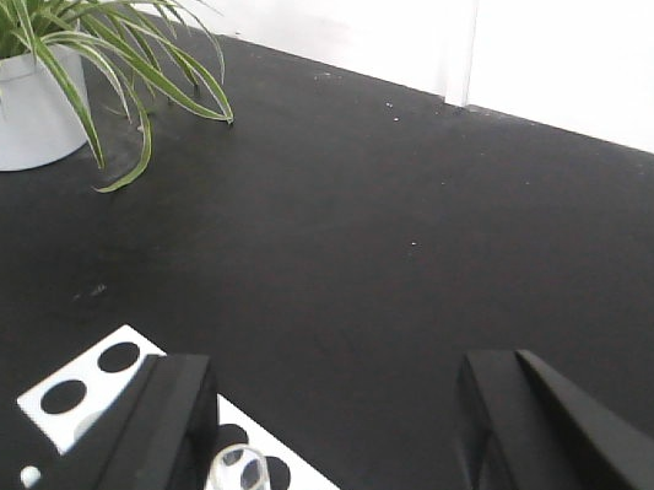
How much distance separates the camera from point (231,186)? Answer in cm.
63.7 cm.

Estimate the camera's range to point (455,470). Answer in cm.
38.3 cm.

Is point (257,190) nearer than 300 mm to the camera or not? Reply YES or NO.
NO

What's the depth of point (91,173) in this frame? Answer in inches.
The depth is 26.2 in.

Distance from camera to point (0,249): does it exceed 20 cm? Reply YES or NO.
YES

